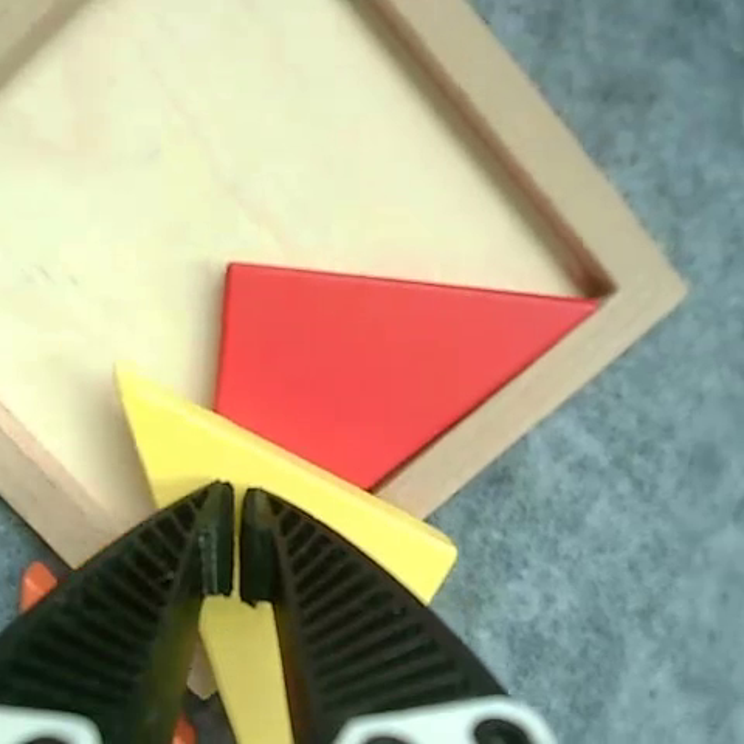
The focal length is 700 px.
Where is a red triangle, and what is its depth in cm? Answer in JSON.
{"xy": [347, 371], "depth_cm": 12.8}
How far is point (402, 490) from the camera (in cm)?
13.2
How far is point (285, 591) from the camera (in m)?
0.097
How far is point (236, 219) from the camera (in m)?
0.131
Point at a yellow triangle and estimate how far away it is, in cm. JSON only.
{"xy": [189, 448], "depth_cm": 12.1}
